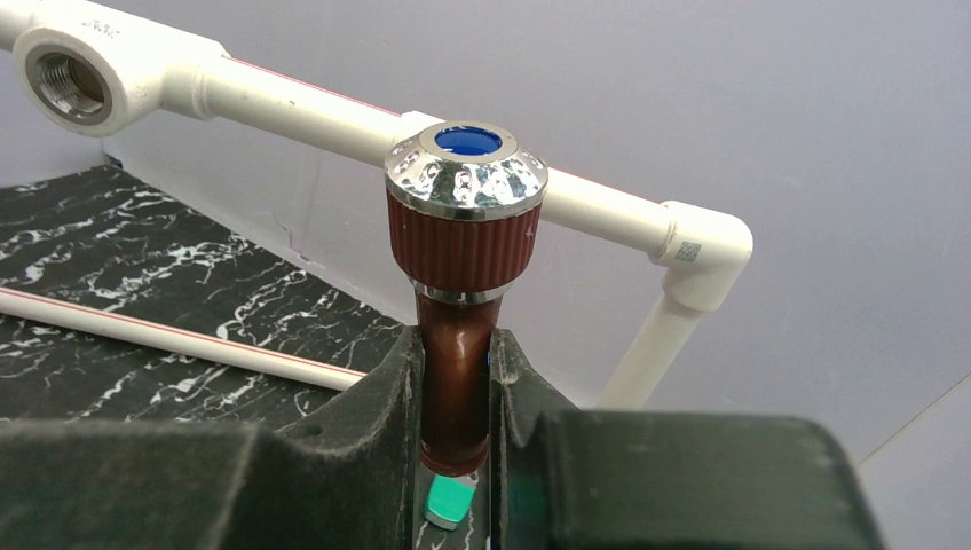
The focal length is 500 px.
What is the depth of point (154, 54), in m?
0.19
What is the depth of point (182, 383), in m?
0.52
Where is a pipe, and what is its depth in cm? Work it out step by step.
Position in the image: (672, 321)
Endpoints: (631, 347), (665, 370)
Apparent size = √((665 − 631)² + (370 − 347)²) = 41 px
Physical size ≈ 2.5 cm
Depth = focal length × physical size ÷ apparent size = 500 × 2.5 ÷ 41 = 30.5 cm
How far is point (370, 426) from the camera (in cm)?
7.7
